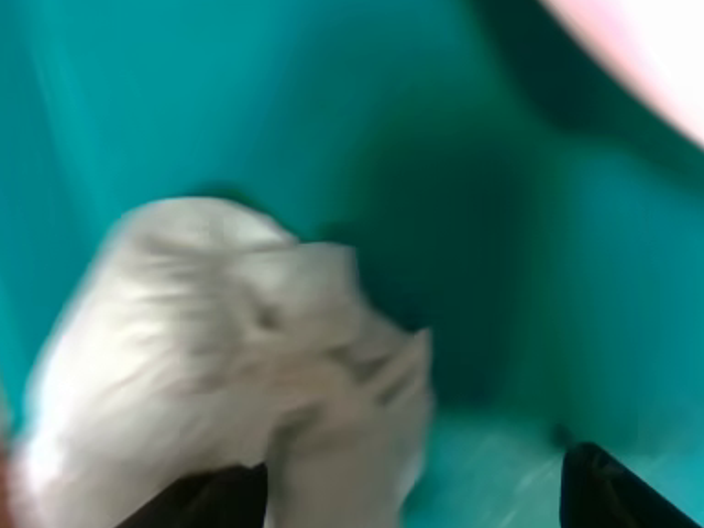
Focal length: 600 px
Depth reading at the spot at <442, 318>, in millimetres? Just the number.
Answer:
102
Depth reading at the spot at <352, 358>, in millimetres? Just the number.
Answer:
103
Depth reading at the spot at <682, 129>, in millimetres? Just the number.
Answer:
67
